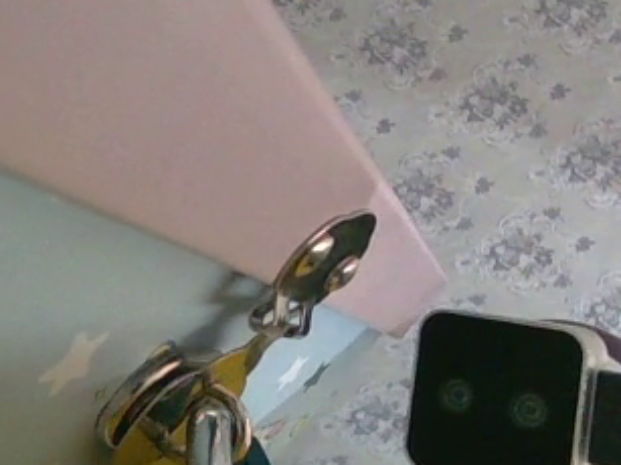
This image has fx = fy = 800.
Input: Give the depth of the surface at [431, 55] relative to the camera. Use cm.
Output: 60.9
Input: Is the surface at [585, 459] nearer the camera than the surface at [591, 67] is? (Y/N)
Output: Y.
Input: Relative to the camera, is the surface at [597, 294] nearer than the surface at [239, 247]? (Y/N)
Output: N.
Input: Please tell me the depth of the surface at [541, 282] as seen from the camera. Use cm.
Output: 62.7
